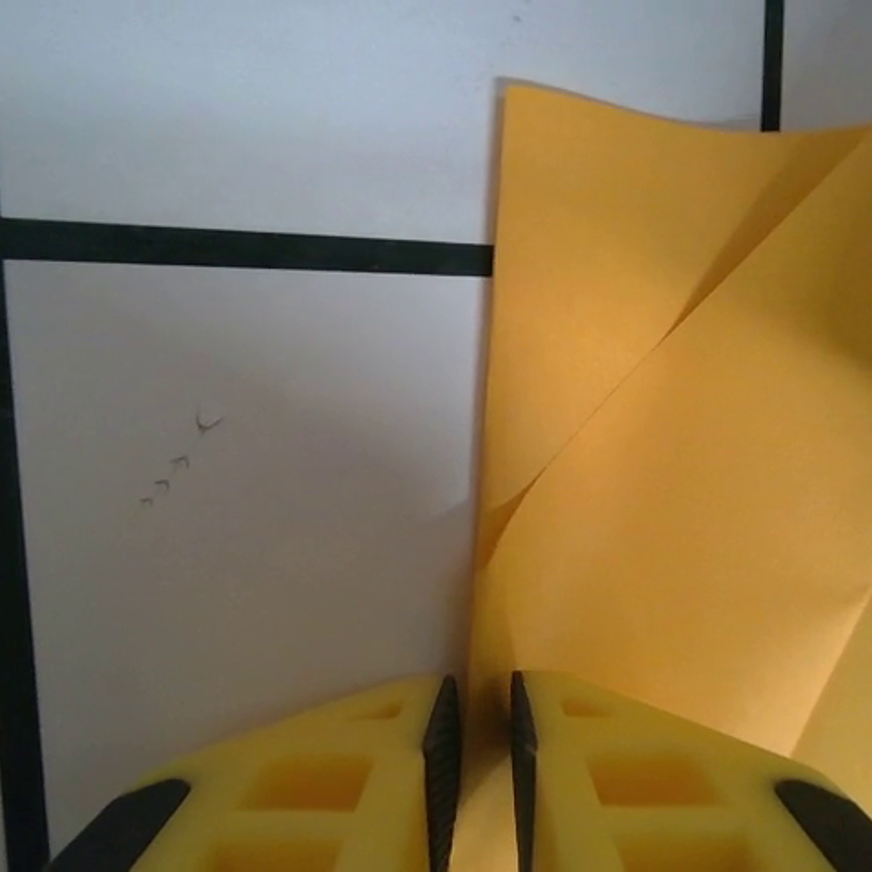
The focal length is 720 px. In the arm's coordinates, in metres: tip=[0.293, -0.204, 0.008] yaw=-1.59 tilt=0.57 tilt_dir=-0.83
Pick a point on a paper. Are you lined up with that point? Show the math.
Paper: pixel (747, 327)
Going straight down, the gripper lands at: (481, 701)
Error right in the image ≈ 0.041 m
Error up in the image ≈ 0.050 m
Image right, in the arm's axes = (cos(yaw), sin(yaw)) = (cos(-1.59), sin(-1.59)) = (-0.019, -1.000)
Image up, in the arm's axes = (-sin(yaw), cos(yaw)) = (1.000, -0.019)
Move = error right × image right + error up × image up = 0.041 × (-0.019, -1.000) + 0.050 × (1.000, -0.019) = (0.049, -0.042) m
New position = tip + move = (0.293, -0.204) + (0.049, -0.042) = (0.342, -0.246) m
Length of the move = √(0.049² + (-0.042)²) = 0.065 m
Lined up (within 0.02 m)? 0.065 ≥ 0.02, so no
